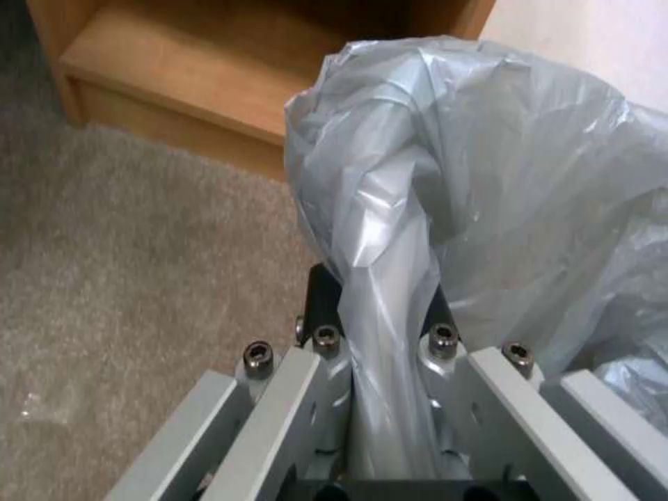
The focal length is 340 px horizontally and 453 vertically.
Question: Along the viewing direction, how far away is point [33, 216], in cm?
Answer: 34.8

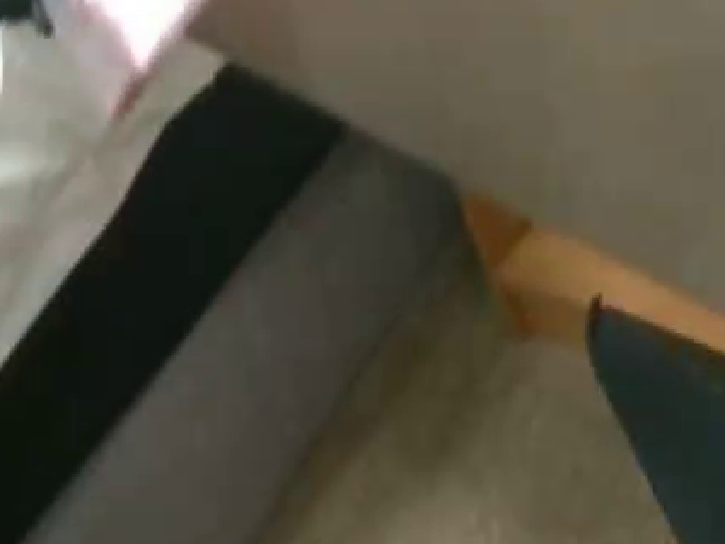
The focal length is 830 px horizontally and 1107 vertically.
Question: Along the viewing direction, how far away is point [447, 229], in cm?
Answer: 81.7

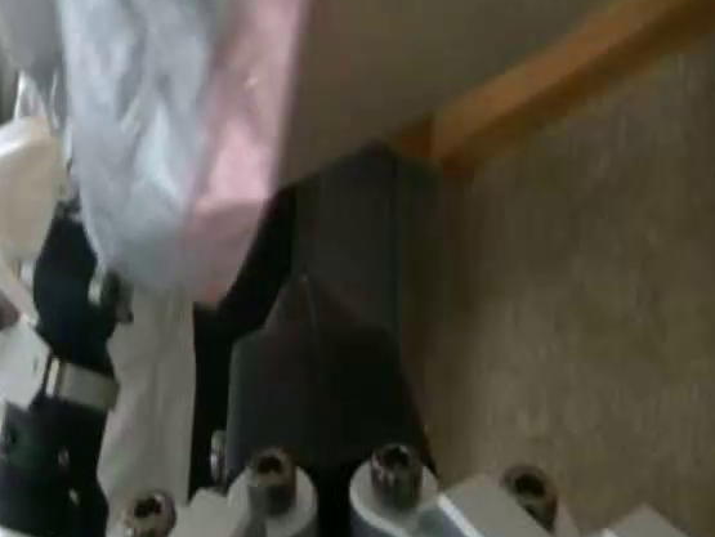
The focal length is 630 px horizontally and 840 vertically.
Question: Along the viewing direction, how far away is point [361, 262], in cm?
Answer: 77.3

